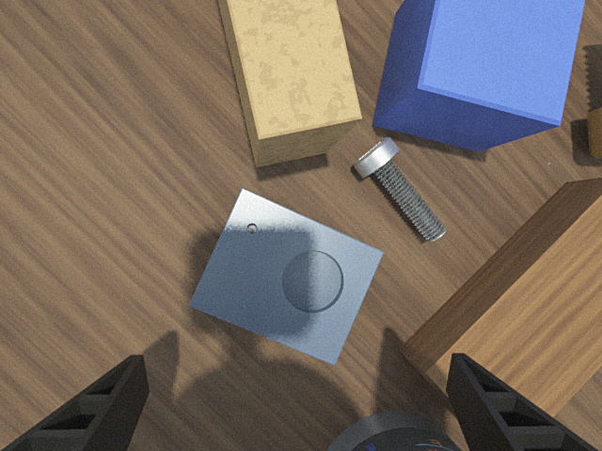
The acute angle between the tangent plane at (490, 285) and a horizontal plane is 90°.
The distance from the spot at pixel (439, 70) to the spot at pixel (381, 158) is 1.6 inches.
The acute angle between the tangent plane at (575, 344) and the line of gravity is 90°.
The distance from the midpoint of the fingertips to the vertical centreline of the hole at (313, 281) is 0.9 inches.
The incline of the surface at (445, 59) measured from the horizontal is 0°.
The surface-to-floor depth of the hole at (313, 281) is 0.2 inches.
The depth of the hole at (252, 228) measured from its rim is 0.3 inches.
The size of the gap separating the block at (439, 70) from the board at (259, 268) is 2.0 inches.
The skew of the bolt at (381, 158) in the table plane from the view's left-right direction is 51°.
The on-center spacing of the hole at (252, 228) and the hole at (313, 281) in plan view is 1.3 inches.
